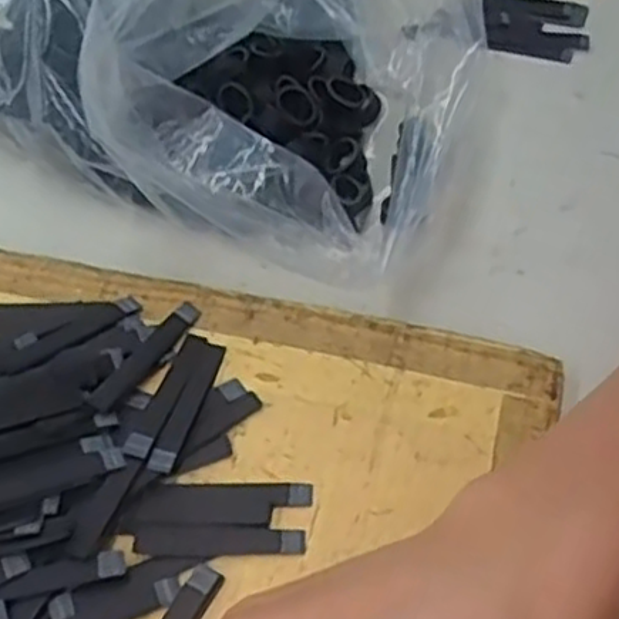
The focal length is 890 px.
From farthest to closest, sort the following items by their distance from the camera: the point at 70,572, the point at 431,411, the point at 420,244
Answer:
the point at 420,244, the point at 431,411, the point at 70,572

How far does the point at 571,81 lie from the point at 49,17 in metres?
0.256

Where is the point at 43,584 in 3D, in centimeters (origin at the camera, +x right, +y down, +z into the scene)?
(-9.1, 9.4, 30.7)

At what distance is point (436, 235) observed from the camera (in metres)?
0.397

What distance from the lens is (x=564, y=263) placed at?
394 millimetres

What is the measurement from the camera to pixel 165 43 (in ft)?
1.268

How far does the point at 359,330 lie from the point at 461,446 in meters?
0.065

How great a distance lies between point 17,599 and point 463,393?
0.178m

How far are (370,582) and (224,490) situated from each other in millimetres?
117

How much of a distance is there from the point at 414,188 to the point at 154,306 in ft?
0.409

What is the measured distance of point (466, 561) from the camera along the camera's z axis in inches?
8.39

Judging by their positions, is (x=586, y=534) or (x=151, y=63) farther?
(x=151, y=63)

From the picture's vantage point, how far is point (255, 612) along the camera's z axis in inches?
8.82

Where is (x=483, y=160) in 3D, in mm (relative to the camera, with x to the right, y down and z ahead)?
(83, -71, 427)

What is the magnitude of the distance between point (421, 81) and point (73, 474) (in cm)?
20.7

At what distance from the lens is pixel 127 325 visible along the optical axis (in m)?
0.368

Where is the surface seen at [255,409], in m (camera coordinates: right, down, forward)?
(-0.021, 0.039, 0.349)

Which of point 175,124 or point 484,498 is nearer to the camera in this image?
point 484,498

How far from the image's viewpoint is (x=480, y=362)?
35.7cm

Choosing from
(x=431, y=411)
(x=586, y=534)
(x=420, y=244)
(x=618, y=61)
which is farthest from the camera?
(x=618, y=61)

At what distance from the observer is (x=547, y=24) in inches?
19.21

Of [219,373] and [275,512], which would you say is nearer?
[275,512]

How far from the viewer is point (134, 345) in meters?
0.362
